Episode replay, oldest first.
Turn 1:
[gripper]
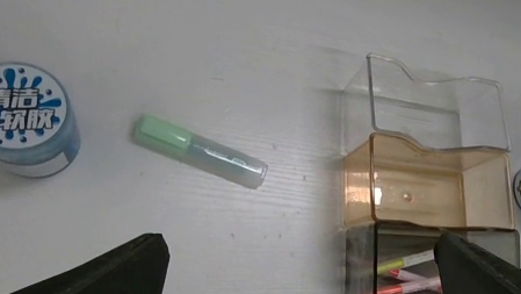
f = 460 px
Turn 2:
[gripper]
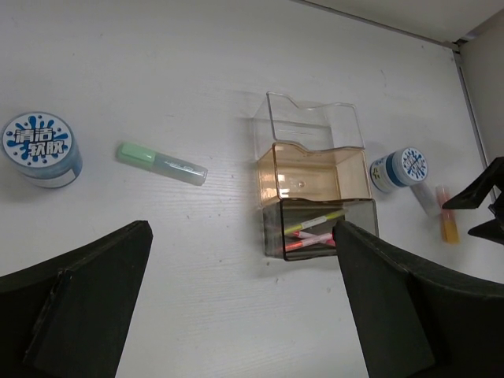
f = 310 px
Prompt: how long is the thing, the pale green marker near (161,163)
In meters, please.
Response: About 0.117 m

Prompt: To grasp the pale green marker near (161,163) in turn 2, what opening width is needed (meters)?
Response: About 0.027 m

